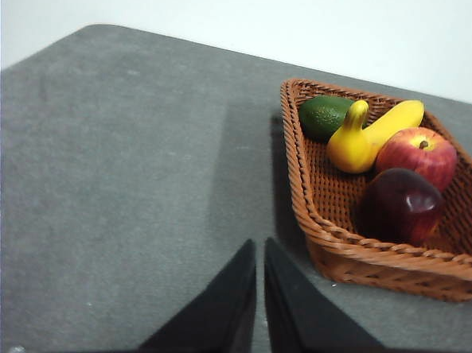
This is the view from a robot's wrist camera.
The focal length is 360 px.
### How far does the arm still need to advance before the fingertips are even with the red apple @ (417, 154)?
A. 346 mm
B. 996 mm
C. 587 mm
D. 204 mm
D. 204 mm

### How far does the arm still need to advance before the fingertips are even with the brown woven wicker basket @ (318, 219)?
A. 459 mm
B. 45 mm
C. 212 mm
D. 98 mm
D. 98 mm

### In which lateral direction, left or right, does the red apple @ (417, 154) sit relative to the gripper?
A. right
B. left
A. right

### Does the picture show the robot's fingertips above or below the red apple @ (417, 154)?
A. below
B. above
A. below

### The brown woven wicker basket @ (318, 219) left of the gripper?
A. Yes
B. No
B. No

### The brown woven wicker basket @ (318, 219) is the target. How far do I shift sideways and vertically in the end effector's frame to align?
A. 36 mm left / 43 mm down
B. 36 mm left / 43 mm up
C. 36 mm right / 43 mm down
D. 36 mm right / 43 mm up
C. 36 mm right / 43 mm down

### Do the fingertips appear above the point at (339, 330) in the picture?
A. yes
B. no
A. yes

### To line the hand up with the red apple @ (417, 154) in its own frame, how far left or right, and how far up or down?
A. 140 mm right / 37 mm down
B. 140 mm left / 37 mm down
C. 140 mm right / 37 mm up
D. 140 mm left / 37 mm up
A. 140 mm right / 37 mm down

